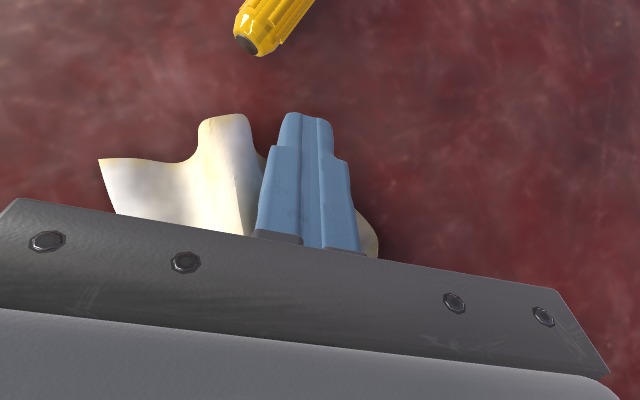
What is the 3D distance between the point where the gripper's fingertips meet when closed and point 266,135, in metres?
0.020

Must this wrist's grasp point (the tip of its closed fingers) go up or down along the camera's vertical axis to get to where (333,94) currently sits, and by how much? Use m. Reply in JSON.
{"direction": "up", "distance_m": 0.023}

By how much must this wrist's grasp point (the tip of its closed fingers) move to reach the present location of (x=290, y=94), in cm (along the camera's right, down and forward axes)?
(-0.7, -2.2, 1.4)

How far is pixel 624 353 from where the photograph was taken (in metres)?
0.195

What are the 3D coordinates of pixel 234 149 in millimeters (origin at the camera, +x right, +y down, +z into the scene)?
(-31, -18, 127)

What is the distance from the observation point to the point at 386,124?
0.173 m

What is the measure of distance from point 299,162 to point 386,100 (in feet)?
0.266

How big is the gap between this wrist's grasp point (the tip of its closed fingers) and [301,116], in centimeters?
1.2

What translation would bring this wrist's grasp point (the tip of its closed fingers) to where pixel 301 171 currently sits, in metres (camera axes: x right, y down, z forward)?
(0.001, 0.018, -0.040)

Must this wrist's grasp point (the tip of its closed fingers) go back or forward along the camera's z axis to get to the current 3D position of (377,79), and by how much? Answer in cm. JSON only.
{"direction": "forward", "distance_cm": 2.3}

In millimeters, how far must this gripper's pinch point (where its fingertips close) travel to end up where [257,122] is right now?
25

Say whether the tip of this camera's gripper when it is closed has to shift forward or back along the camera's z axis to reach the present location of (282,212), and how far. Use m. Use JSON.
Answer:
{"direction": "back", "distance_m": 0.057}

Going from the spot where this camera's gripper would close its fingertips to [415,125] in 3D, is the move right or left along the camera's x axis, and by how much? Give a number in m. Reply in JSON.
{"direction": "right", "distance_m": 0.055}

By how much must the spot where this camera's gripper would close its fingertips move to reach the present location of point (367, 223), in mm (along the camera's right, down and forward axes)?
(29, 38, 9)

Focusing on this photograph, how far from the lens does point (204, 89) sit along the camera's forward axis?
15.6cm

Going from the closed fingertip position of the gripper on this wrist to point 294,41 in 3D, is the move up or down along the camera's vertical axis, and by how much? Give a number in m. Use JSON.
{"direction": "up", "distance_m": 0.048}

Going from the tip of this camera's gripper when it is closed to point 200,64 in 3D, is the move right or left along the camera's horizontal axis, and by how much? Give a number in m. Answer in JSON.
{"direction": "left", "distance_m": 0.046}

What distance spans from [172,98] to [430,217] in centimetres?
13.3

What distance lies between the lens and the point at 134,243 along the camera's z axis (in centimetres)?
5.8

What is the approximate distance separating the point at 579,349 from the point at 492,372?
0.024 metres
